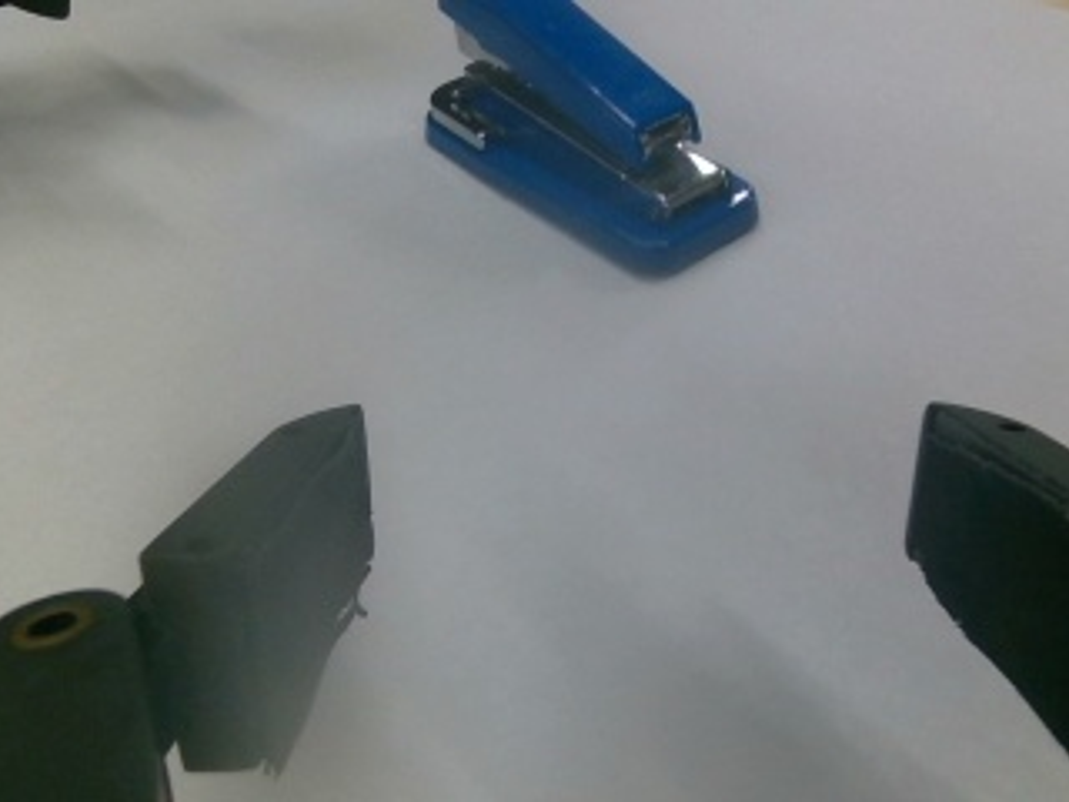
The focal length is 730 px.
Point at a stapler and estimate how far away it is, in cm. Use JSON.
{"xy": [562, 121], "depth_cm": 23.4}
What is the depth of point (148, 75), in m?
0.351
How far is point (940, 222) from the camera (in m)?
0.221
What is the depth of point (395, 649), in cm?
14.2
